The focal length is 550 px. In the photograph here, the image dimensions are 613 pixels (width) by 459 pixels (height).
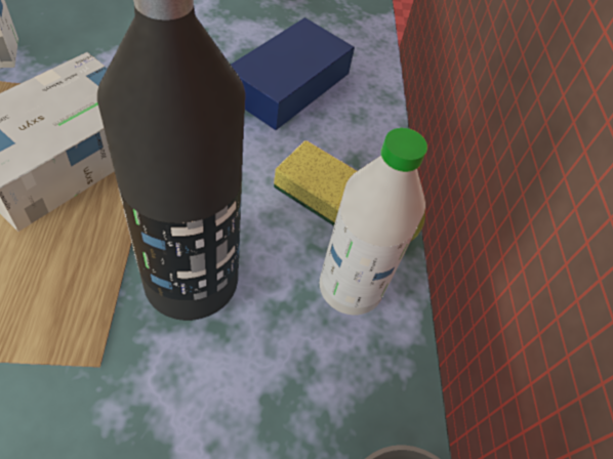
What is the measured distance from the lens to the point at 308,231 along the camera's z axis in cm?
57.2

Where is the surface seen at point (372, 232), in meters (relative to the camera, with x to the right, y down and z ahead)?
(0.050, 0.002, 0.411)

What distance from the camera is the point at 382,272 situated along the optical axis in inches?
18.09

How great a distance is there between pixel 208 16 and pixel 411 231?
19.63 inches

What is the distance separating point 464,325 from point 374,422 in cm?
26.1

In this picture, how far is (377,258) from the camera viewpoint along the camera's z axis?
17.27 inches

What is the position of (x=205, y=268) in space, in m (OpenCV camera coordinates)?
(-0.079, 0.031, 0.435)

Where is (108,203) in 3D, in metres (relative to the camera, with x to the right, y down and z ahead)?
(-0.200, -0.027, 0.560)

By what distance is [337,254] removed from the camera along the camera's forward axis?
0.464 metres

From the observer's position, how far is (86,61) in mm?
578

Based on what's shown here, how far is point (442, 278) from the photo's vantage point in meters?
0.781

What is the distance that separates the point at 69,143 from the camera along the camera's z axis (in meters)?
0.514

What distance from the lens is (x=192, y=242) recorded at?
1.304 ft

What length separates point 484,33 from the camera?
68.8 cm
